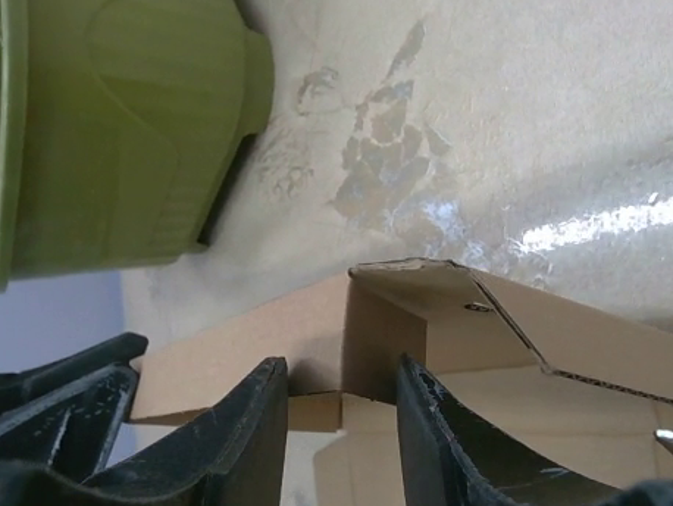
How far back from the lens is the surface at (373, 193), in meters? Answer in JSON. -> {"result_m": 0.33}
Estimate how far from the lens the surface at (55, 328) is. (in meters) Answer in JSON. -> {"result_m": 0.73}
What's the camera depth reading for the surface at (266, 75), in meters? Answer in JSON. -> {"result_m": 0.41}
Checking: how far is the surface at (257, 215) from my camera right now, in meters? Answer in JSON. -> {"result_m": 0.44}
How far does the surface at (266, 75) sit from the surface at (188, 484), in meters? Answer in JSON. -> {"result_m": 0.38}
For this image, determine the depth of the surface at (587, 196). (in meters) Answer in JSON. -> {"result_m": 0.22}
